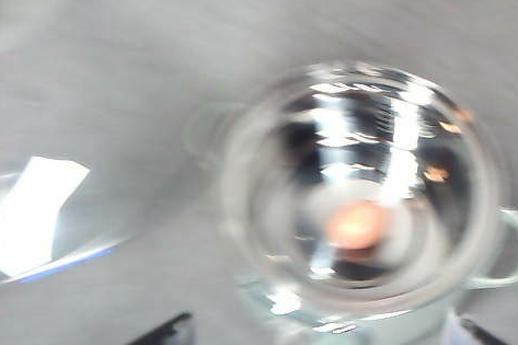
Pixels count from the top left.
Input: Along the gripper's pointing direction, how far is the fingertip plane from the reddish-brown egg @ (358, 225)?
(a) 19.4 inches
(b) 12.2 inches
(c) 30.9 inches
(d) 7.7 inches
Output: (b) 12.2 inches
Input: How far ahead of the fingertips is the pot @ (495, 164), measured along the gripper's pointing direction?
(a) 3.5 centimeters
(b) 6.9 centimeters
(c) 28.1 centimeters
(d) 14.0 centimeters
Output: (c) 28.1 centimeters
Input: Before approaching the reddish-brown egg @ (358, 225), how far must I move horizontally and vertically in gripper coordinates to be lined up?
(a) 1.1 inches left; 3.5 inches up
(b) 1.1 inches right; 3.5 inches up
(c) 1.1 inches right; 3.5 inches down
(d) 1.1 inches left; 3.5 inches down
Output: (c) 1.1 inches right; 3.5 inches down
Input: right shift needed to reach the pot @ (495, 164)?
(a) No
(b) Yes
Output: (b) Yes
